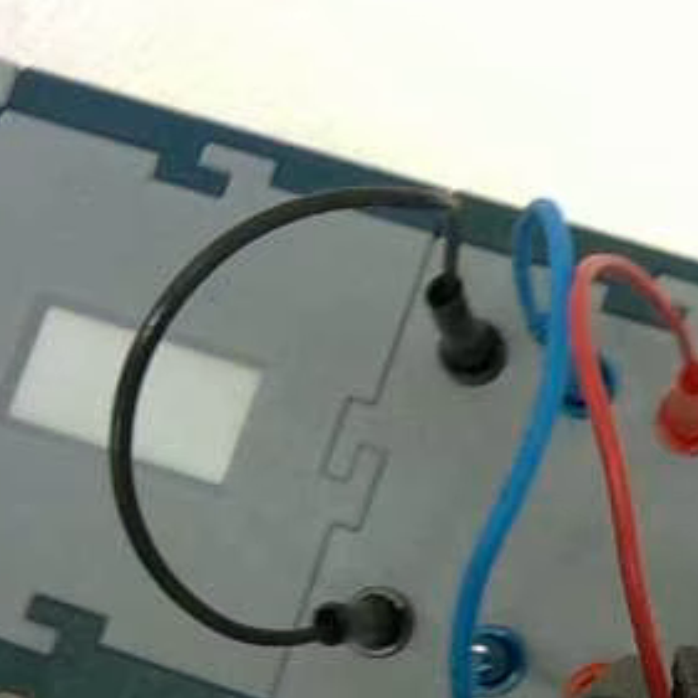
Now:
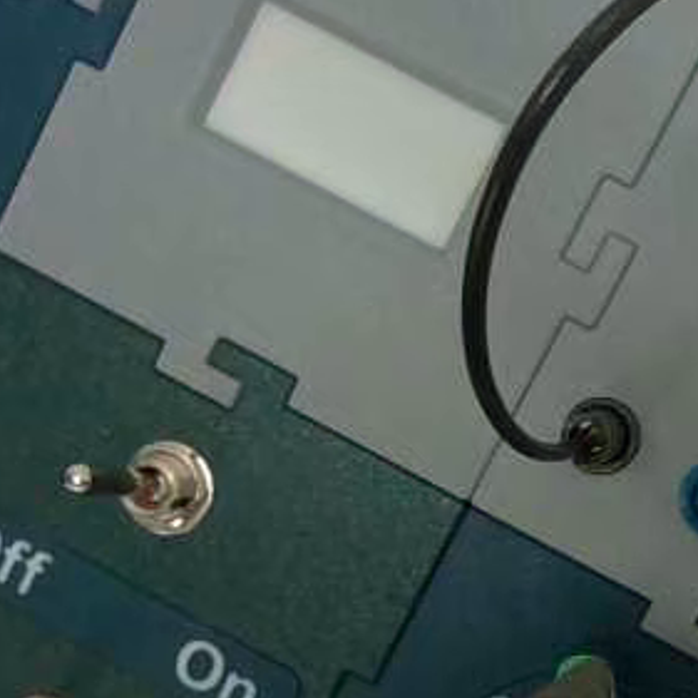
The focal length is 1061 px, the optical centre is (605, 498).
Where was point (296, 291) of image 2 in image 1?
[98, 542]
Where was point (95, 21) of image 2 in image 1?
out of view
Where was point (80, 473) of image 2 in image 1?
out of view
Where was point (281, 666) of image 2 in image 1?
out of view
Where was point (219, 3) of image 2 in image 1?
[10, 315]
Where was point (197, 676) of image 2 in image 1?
out of view
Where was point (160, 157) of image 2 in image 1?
out of view
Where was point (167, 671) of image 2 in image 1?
out of view
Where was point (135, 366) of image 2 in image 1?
out of view
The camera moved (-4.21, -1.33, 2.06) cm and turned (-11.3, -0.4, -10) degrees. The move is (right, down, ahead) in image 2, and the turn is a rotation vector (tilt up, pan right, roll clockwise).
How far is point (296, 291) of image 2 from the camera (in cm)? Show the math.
Same point in image 1: (98, 542)
Lens distortion: small
Without the rotation = (98, 542) rotated by (11.3, 0.4, 10) degrees = (116, 242)
Parallax in x = 116 − 296 = -180 px
Pixels from centre = 116 − 605 = -489 px
Depth = (focal length × move right − pixels from centre × move ahead) / parallax = (1061 × (-4.21) − (-489) × 2.06) / (-180) = (-4466.81 − (-1007.34)) / (-180) = -3459.47 / (-180) = 19.2 cm
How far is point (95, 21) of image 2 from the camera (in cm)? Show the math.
Same point in image 1: out of view, so can't triangulate
Estimated depth ≈ 18.7 cm
